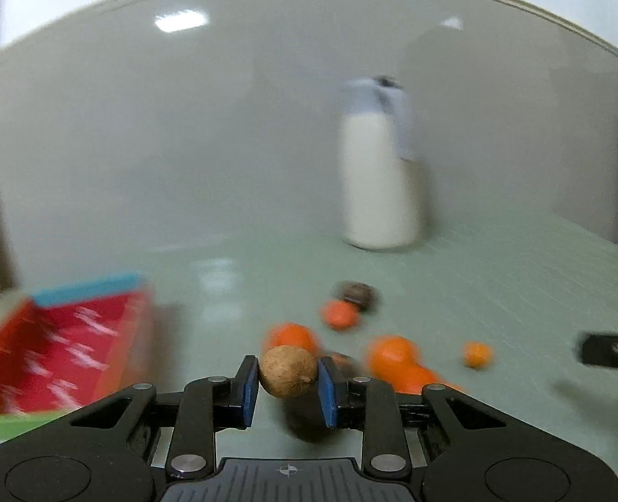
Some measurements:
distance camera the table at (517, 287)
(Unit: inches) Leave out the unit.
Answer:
14.0
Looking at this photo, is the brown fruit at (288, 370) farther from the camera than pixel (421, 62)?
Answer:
No
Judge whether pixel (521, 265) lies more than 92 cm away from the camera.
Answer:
No
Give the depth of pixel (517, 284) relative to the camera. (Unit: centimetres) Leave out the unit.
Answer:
36.3
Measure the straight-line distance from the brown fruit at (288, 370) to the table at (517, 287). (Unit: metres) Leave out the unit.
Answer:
0.345
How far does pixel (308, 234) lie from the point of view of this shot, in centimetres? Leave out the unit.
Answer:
62.2
